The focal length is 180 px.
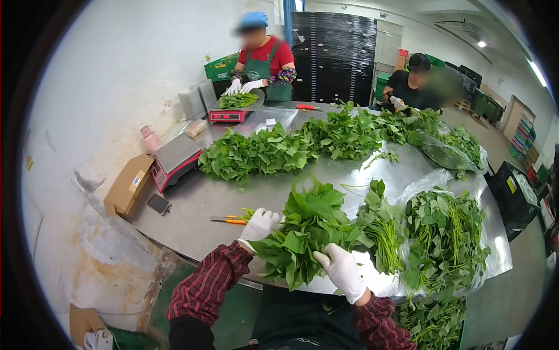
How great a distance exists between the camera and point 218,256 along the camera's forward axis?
37.0cm

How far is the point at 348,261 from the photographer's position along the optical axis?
0.31m

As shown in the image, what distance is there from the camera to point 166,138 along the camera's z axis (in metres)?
1.08

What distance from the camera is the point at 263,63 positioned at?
109.7 cm

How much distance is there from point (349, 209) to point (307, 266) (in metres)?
0.39

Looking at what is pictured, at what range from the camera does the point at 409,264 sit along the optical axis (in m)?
0.47

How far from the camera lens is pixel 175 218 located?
64.3 centimetres

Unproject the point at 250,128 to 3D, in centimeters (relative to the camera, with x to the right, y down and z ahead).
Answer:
(-29.4, -36.9, 111.5)

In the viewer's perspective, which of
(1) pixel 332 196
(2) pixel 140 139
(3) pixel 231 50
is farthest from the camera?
(3) pixel 231 50

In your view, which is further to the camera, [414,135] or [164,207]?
[414,135]

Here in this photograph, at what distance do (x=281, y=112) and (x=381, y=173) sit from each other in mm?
817

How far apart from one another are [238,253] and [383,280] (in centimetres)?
45.7

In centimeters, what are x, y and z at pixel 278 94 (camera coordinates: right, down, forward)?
(-13.6, -73.1, 132.6)

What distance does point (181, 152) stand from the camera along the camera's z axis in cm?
77.9

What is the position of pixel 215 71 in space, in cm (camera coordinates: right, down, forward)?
(-81.0, -113.7, 141.7)

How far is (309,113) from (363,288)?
3.805 ft

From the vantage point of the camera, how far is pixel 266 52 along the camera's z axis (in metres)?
1.05

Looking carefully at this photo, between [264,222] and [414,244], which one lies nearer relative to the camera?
[264,222]

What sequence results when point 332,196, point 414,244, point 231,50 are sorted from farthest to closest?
point 231,50
point 414,244
point 332,196

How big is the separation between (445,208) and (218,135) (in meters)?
1.48

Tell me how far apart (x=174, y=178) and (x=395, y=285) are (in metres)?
1.05

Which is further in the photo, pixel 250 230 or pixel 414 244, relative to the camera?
pixel 414 244

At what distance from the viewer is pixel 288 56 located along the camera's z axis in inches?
41.98
